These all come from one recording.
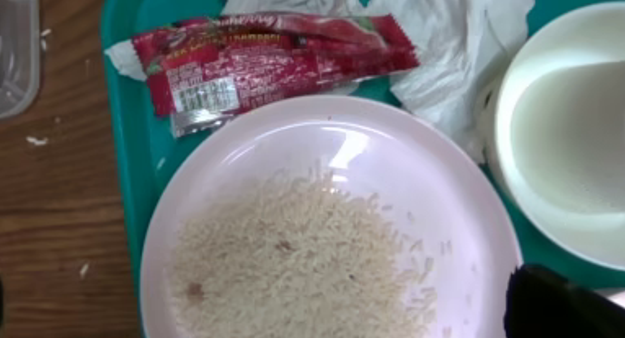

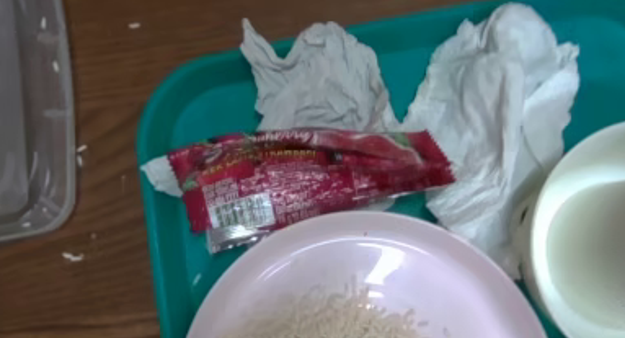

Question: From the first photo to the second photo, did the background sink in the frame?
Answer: Yes.

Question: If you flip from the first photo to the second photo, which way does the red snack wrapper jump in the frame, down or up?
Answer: Down.

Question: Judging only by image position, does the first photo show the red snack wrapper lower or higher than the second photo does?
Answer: Higher.

